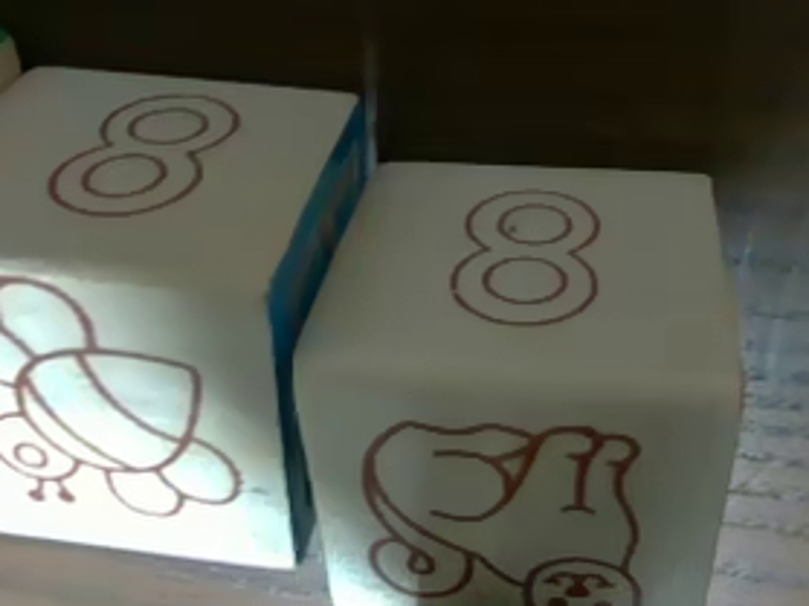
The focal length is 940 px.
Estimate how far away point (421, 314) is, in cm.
6.6
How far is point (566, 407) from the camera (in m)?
0.062
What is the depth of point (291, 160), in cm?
7.1
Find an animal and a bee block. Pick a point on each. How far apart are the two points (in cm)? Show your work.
Animal: at (491, 494), depth ≈ 6.7 cm
Bee block: at (85, 262), depth ≈ 6.1 cm
Difference across the image ≈ 3.1 cm
Depth difference = 6.7 − 6.1 = 0.6 cm
Straight-line distance = √(difference across the image² + depth difference²) = √(3.1² + 0.6²) = 3.2 cm
